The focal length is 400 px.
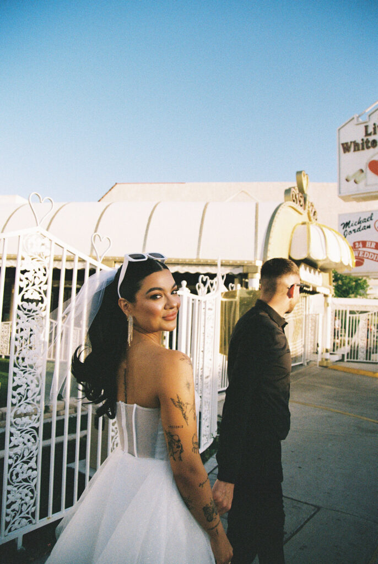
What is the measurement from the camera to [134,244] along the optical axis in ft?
30.3

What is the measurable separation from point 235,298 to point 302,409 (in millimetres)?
2318

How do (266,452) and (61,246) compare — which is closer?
(266,452)

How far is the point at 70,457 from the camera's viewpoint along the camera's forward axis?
455 cm

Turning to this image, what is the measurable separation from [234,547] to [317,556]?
1063 mm

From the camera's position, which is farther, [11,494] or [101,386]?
[11,494]

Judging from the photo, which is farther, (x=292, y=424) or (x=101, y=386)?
(x=292, y=424)

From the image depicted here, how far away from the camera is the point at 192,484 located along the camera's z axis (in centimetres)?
142

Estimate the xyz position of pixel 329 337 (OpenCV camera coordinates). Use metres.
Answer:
(4.78, 1.89, 13.53)

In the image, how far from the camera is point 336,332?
15062mm

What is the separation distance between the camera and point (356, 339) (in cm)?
1466

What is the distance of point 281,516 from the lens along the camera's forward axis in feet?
7.02

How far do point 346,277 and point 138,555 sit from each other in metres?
23.2

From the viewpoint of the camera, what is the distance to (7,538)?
252 centimetres

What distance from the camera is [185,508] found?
1.45 meters

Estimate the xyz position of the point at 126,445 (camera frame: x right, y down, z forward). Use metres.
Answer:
(-0.25, 0.65, 1.58)

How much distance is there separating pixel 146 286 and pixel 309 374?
1043 centimetres

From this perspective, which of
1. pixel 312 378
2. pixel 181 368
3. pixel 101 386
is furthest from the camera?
pixel 312 378

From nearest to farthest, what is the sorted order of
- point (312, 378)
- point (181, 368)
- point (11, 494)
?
point (181, 368)
point (11, 494)
point (312, 378)

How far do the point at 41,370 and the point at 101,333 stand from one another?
45.1 inches

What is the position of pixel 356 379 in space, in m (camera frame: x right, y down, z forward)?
(4.54, 2.64, 10.78)

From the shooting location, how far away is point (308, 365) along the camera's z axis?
13.0 m

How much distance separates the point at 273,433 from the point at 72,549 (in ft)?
3.66
